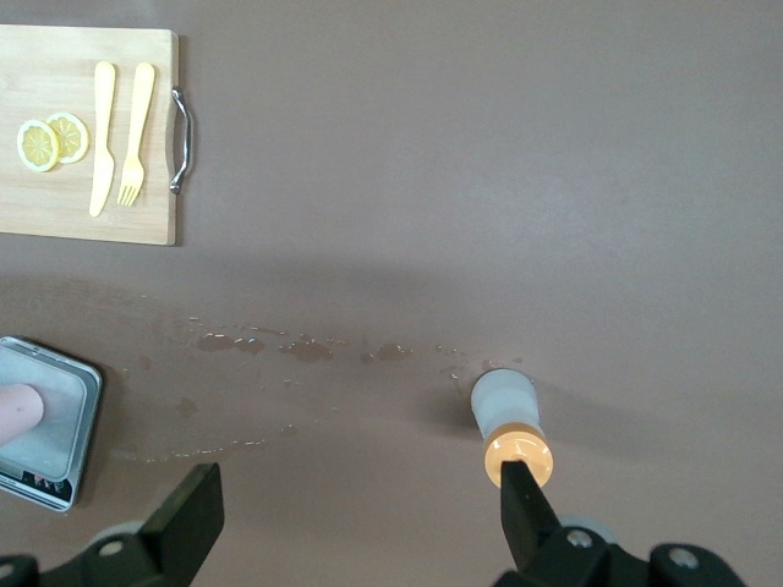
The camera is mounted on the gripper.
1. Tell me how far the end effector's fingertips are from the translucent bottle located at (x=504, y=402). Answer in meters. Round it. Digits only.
0.30
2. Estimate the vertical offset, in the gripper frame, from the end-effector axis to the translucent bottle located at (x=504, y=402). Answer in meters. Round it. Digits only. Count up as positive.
-0.07
